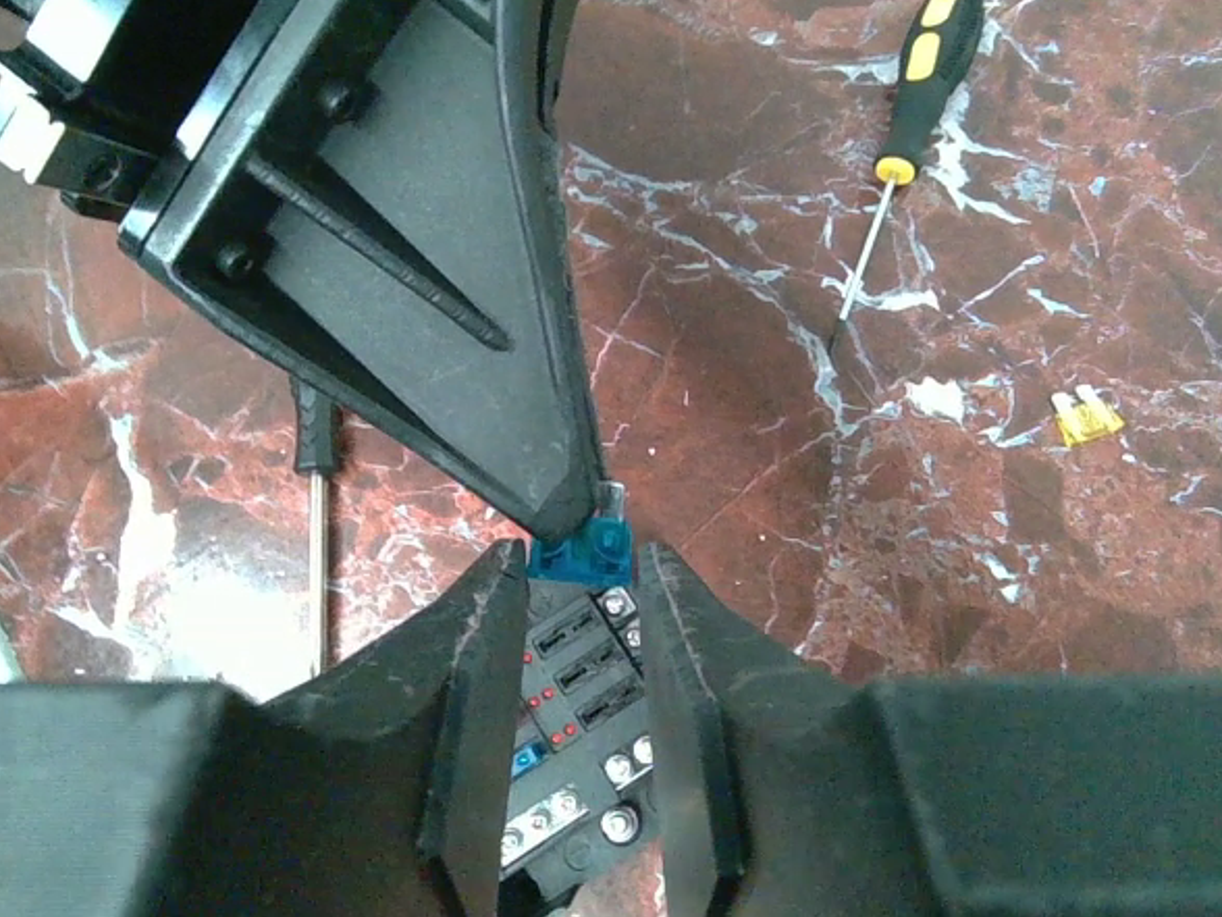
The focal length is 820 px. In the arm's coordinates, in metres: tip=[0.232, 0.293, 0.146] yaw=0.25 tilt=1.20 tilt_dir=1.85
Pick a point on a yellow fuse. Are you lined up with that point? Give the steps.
Yellow fuse: at (1087, 418)
Spot straight below the gripper: (556, 556)
Offset right in the picture ~ 0.168 m
Offset up in the picture ~ 0.069 m
Picture right, in the arm's axes = (cos(yaw), sin(yaw)) = (cos(0.25), sin(0.25)) = (0.969, 0.247)
Picture up, in the arm's axes = (-sin(yaw), cos(yaw)) = (-0.247, 0.969)
Move = offset right * picture right + offset up * picture up = 0.168 * (0.969, 0.247) + 0.069 * (-0.247, 0.969) = (0.146, 0.108) m
Target = tip + move = (0.232, 0.293) + (0.146, 0.108) = (0.378, 0.401) m
Distance to move = sqrt(0.146**2 + 0.108**2) = 0.182 m
Lined up (within 0.02 m)? 0.182 >= 0.02, so no
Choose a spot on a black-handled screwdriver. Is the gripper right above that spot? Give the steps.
Black-handled screwdriver: at (940, 46)
Spot straight below the gripper: (556, 556)
Offset right in the picture ~ 0.129 m
Offset up in the picture ~ 0.207 m
Picture right, in the arm's axes = (cos(yaw), sin(yaw)) = (cos(0.25), sin(0.25)) = (0.969, 0.247)
Picture up, in the arm's axes = (-sin(yaw), cos(yaw)) = (-0.247, 0.969)
Move = offset right * picture right + offset up * picture up = 0.129 * (0.969, 0.247) + 0.207 * (-0.247, 0.969) = (0.074, 0.232) m
Target = tip + move = (0.232, 0.293) + (0.074, 0.232) = (0.306, 0.525) m
Distance to move = sqrt(0.074**2 + 0.232**2) = 0.244 m
Lined up (within 0.02 m)? 0.244 >= 0.02, so no
